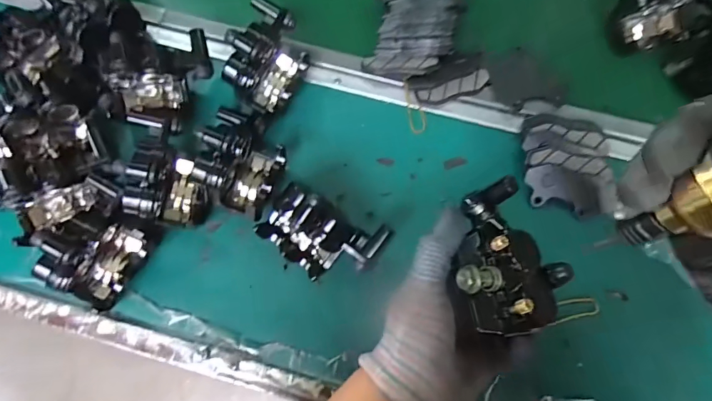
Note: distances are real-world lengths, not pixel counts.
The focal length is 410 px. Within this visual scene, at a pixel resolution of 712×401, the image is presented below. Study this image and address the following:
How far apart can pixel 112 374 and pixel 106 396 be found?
0.061 metres

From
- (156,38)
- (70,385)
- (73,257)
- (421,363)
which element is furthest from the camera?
(70,385)

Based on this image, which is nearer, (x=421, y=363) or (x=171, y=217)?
(x=421, y=363)

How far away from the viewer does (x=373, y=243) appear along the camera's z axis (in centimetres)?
33.1

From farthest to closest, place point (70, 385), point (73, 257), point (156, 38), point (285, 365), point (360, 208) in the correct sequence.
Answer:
point (70, 385) → point (156, 38) → point (360, 208) → point (285, 365) → point (73, 257)

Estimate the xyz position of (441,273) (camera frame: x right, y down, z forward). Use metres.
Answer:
(0.053, 0.045, 0.256)

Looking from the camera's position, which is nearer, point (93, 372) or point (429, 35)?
point (429, 35)

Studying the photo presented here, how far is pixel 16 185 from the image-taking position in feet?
1.027

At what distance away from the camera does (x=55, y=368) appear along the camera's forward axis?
47.24 inches

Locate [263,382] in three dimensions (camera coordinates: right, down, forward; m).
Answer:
(-0.076, 0.150, 0.340)

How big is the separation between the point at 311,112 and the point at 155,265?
200mm

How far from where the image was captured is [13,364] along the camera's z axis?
47.61 inches

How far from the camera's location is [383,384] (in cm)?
24.4

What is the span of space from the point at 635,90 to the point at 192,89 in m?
0.437

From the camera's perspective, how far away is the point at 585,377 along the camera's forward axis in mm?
341

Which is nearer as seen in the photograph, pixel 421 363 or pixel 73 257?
pixel 421 363

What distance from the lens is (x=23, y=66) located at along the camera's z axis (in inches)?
15.85

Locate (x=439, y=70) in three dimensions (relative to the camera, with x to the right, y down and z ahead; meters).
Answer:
(0.080, -0.123, 0.389)

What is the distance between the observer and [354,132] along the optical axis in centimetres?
40.2

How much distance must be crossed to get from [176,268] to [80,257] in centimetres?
7.5

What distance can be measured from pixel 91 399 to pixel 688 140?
1275mm

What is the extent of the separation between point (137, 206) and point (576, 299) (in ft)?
1.222

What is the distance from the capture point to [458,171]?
0.387 meters
